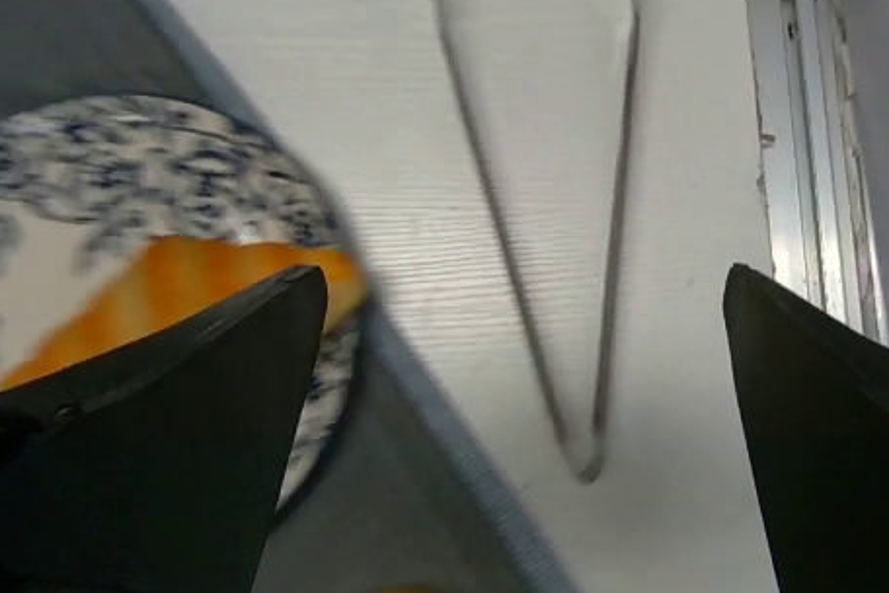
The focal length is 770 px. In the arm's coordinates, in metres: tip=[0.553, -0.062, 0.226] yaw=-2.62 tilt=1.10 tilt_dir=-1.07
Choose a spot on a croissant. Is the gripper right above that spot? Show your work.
Croissant: pixel (178, 277)
Going straight down, the gripper lands at: (524, 332)
Error right in the image: about -0.133 m
Error up in the image: about 0.017 m
Image right, in the arm's axes = (cos(yaw), sin(yaw)) = (cos(-2.62), sin(-2.62)) = (-0.867, -0.498)
Image up, in the arm's axes = (-sin(yaw), cos(yaw)) = (0.498, -0.867)
Move = error right * image right + error up * image up = -0.133 * (-0.867, -0.498) + 0.017 * (0.498, -0.867) = (0.124, 0.051) m
Goal = tip + move = (0.553, -0.062) + (0.124, 0.051) = (0.677, -0.011) m
Length of the move = sqrt(0.124^2 + 0.051^2) = 0.134 m
Lined up (within 0.02 m)? 0.134 >= 0.02, so no
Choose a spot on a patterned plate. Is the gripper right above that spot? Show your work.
Patterned plate: pixel (43, 207)
Going straight down, the gripper lands at: (524, 332)
Error right in the image: about -0.226 m
Error up in the image: about 0.055 m
Image right, in the arm's axes = (cos(yaw), sin(yaw)) = (cos(-2.62), sin(-2.62)) = (-0.867, -0.498)
Image up, in the arm's axes = (-sin(yaw), cos(yaw)) = (0.498, -0.867)
Move = error right * image right + error up * image up = -0.226 * (-0.867, -0.498) + 0.055 * (0.498, -0.867) = (0.223, 0.065) m
Goal = tip + move = (0.553, -0.062) + (0.223, 0.065) = (0.776, 0.003) m
Length of the move = sqrt(0.223^2 + 0.065^2) = 0.232 m
Lined up (within 0.02 m)? 0.232 >= 0.02, so no
